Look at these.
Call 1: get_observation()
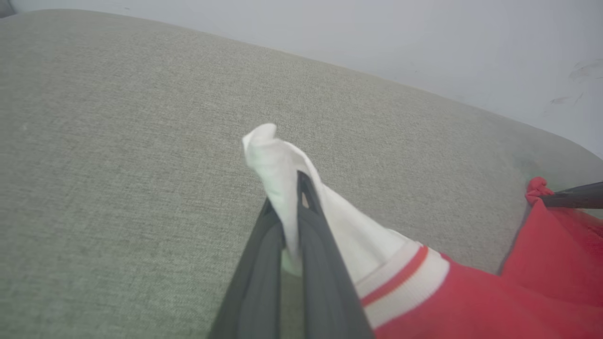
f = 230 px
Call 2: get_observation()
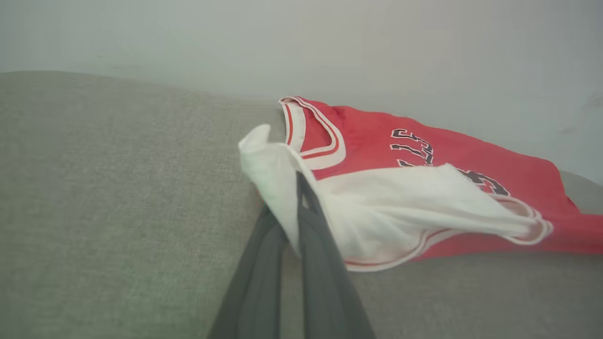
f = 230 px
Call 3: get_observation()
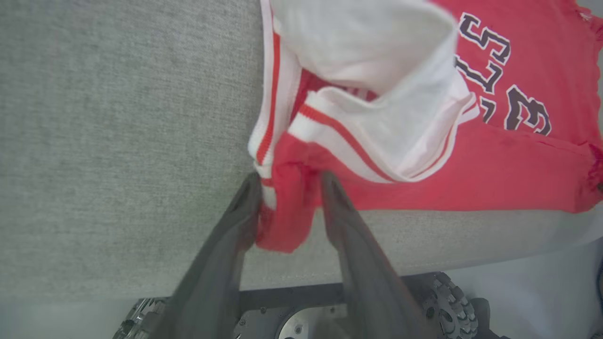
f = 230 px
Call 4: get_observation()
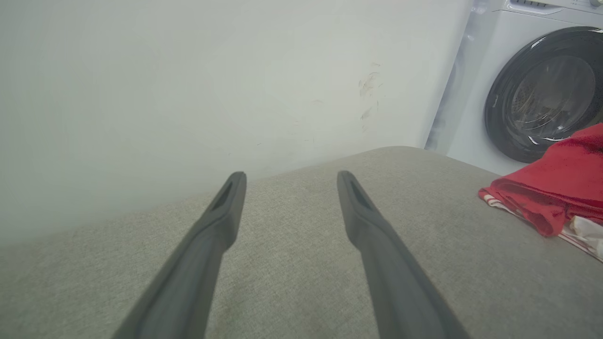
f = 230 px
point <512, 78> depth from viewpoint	713mm
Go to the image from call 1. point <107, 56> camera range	226mm
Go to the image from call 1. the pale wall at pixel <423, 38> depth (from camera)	511mm
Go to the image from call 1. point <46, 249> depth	107mm
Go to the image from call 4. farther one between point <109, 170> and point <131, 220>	point <109, 170>
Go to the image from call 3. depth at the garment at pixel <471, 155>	178mm
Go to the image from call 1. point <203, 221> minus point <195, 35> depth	-185mm
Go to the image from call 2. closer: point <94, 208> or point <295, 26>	point <94, 208>
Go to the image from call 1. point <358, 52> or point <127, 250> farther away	point <358, 52>
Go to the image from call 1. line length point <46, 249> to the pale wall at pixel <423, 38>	656mm
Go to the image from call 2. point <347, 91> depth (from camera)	480mm
